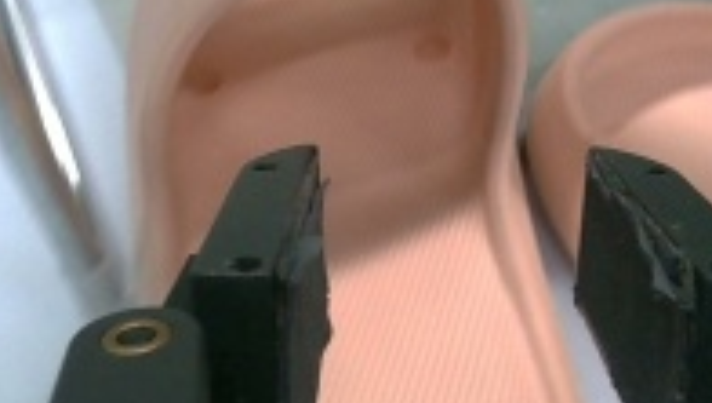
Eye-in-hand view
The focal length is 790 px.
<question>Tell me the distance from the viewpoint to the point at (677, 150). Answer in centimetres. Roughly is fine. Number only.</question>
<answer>17</answer>
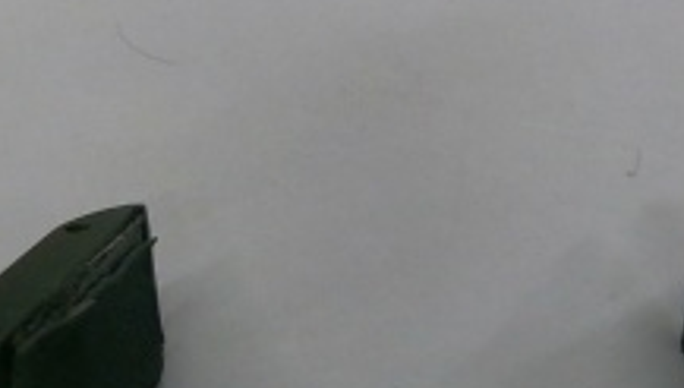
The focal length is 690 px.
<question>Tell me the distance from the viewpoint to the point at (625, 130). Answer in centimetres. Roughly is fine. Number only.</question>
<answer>12</answer>
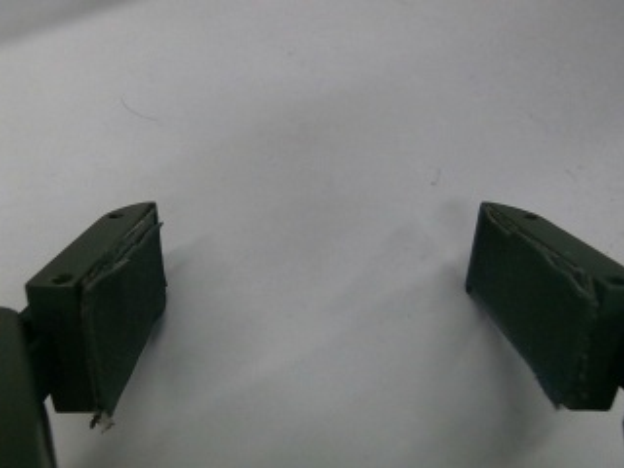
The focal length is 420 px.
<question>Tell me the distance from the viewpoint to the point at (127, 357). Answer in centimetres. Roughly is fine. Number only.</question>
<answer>7</answer>
